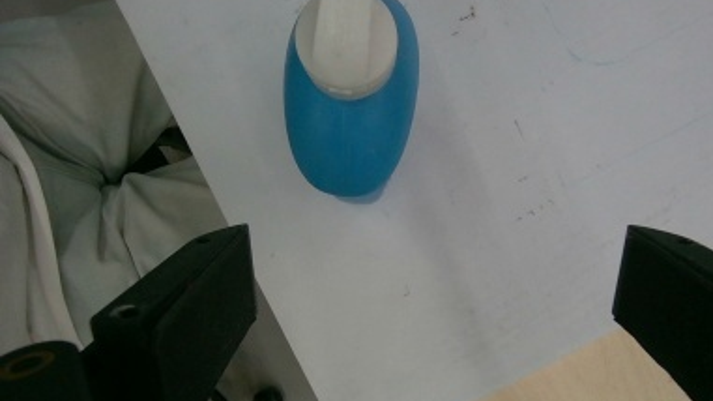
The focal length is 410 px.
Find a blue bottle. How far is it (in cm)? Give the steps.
Location: (349, 120)
Edges: (285, 95), (416, 95)
Apparent span = 416 - 285 = 131 px
Real span ≈ 5.1 cm
Distance = focal length · real span / apparent span = 410 · 5.1 / 131 = 16.0 cm
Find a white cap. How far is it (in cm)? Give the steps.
Location: (345, 29)
Edges: (296, 46), (395, 46)
Apparent span = 395 - 296 = 99 px
Real span ≈ 3.2 cm
Distance = focal length · real span / apparent span = 410 · 3.2 / 99 = 13.3 cm
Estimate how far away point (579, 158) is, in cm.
32.3
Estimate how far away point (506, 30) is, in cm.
31.7
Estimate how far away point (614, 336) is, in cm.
32.9
